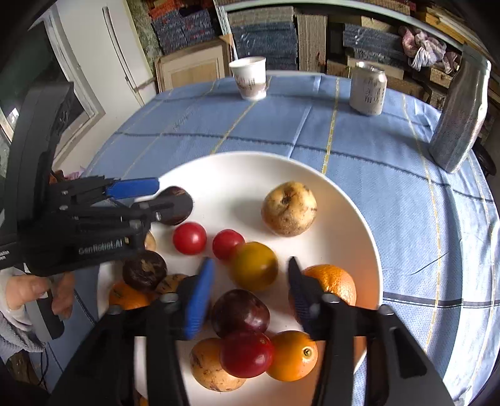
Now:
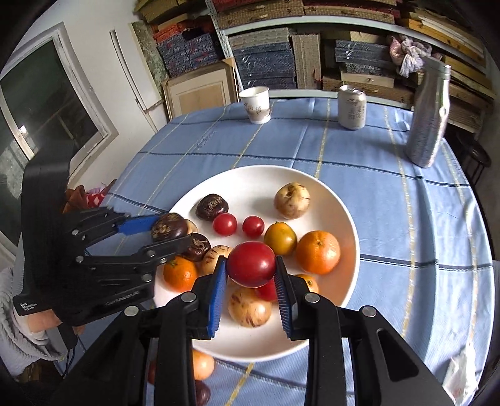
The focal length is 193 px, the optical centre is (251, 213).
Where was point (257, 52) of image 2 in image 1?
[257, 30]
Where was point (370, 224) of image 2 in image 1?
[392, 247]
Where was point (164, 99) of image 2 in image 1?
[155, 77]
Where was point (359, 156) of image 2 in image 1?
[378, 149]
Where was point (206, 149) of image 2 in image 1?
[185, 129]
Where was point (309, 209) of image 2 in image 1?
[313, 224]
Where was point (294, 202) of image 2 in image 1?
[292, 215]
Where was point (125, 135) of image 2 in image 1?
[112, 114]
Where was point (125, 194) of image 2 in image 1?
hidden
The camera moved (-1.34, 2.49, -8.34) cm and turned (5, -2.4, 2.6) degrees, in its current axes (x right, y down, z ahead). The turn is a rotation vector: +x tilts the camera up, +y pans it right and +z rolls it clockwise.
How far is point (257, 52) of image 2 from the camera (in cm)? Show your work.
Match in image 1: (257, 30)
Lens distortion: too large to triangulate
Depth by eye ≈ 92.2 cm
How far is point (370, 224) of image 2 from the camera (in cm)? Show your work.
Match in image 1: (392, 247)
Lens distortion: too large to triangulate
Depth by eye ≈ 22.5 cm
